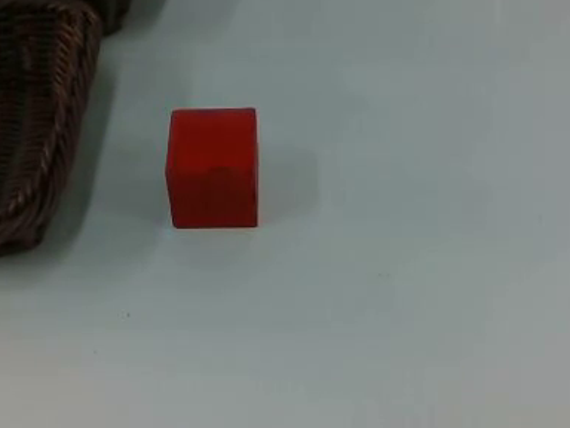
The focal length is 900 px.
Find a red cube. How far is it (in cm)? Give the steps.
Pixel: (211, 168)
Edges: (212, 109), (212, 228)
Apparent span = 228 − 109 = 119 px
Physical span ≈ 6.7 cm
Distance = focal length × physical span ÷ apparent span = 900 × 6.7 ÷ 119 = 50.7 cm
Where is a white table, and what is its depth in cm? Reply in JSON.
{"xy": [469, 327], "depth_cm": 46.8}
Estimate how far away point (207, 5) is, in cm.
66.1
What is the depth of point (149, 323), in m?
0.478
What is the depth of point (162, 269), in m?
0.502
